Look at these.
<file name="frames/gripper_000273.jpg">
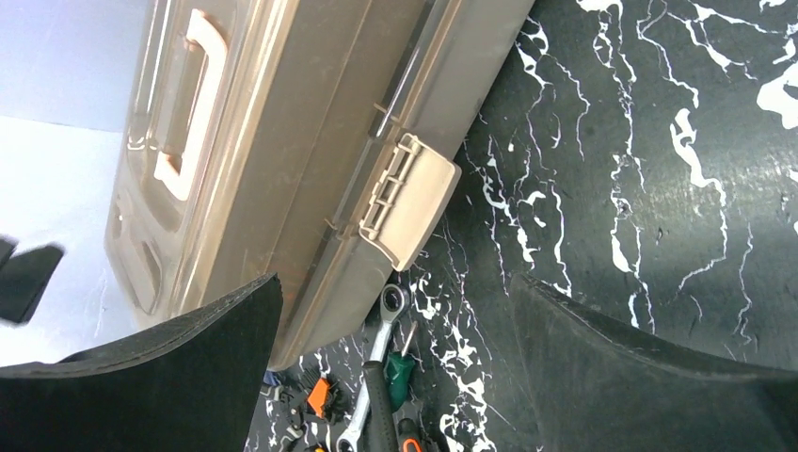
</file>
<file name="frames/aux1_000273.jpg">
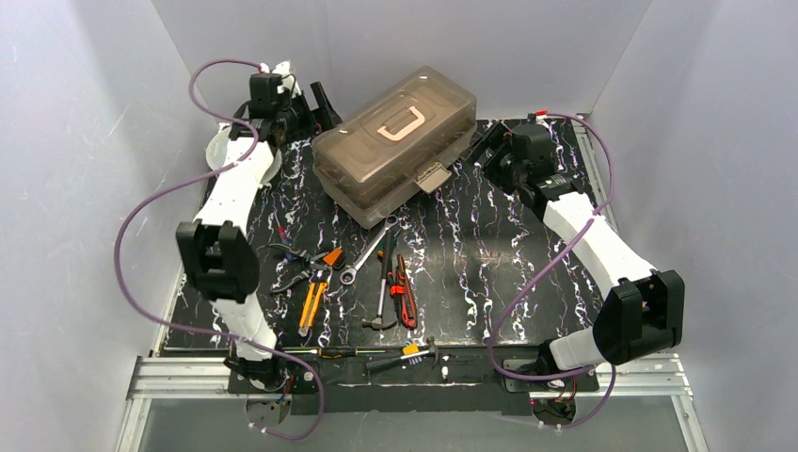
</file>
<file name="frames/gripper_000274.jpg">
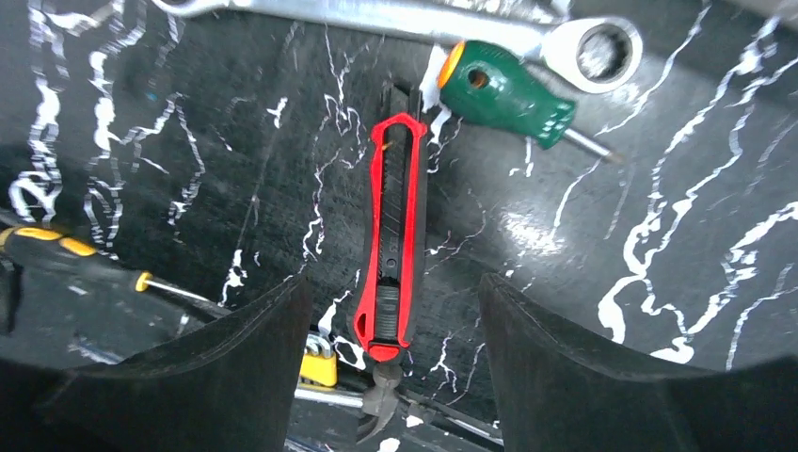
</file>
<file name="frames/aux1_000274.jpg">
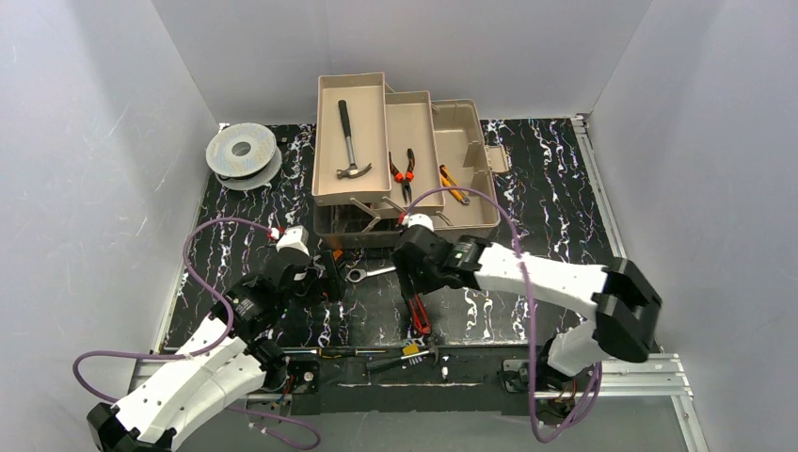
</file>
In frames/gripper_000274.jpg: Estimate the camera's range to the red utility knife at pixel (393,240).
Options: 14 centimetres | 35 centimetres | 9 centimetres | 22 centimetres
22 centimetres
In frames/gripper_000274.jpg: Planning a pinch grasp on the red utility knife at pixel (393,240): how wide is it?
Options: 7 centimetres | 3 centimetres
3 centimetres
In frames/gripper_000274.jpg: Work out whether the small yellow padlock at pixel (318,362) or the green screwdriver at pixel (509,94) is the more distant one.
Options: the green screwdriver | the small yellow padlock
the small yellow padlock
